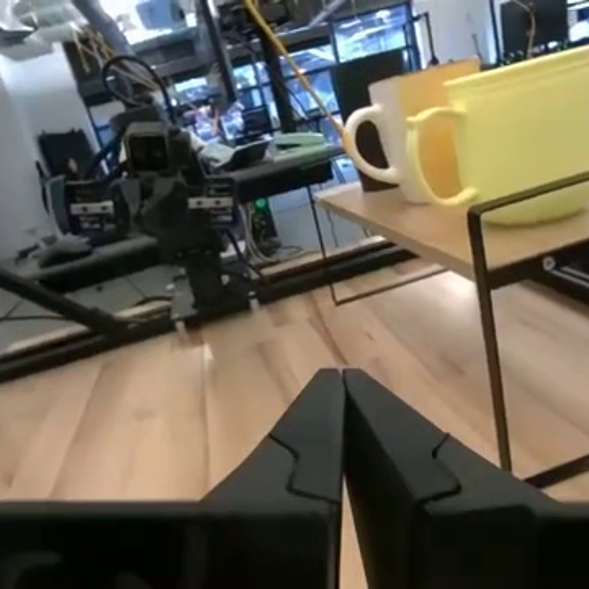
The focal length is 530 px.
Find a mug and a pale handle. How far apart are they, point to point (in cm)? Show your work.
Mug: at (524, 112), depth ≈ 29.3 cm
Pale handle: at (440, 112), depth ≈ 31.3 cm
Gap in the image plane ≈ 4.1 cm
Depth gap = 31.3 - 29.3 = 2.0 cm
Total distance = √(gap in the image plane² + depth gap²) = √(4.1² + 2.0²) = 4.6 cm
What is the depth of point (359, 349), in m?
0.57
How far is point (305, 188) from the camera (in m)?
1.22
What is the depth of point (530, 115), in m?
0.29
